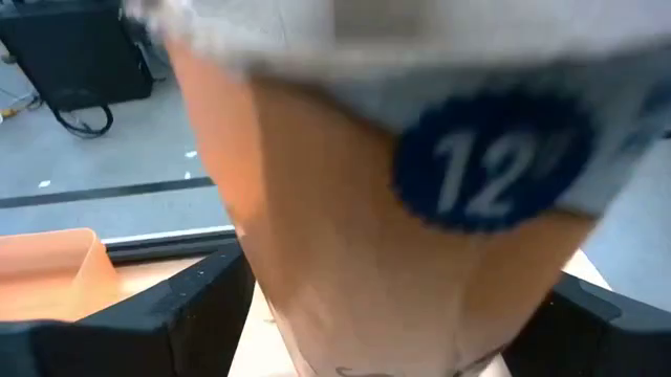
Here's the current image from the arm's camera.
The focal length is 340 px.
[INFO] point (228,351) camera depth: 8.3 centimetres
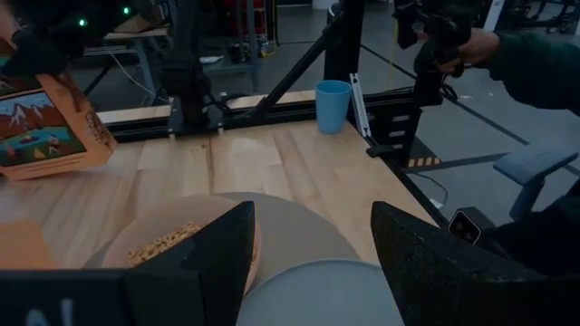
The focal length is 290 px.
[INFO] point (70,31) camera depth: 40.5 centimetres
